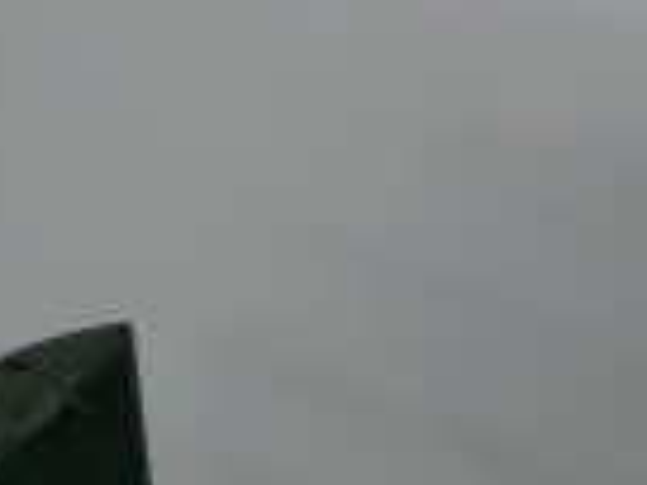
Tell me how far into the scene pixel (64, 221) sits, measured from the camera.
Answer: 153 millimeters
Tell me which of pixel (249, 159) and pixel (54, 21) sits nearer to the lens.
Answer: pixel (249, 159)
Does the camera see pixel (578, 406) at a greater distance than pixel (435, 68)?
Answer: no
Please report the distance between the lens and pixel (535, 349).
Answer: 130 millimeters
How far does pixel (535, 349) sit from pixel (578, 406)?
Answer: 10 millimeters
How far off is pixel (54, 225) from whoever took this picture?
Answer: 153 millimeters
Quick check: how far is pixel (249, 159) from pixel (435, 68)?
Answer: 34 millimeters
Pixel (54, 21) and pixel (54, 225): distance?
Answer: 46 millimeters
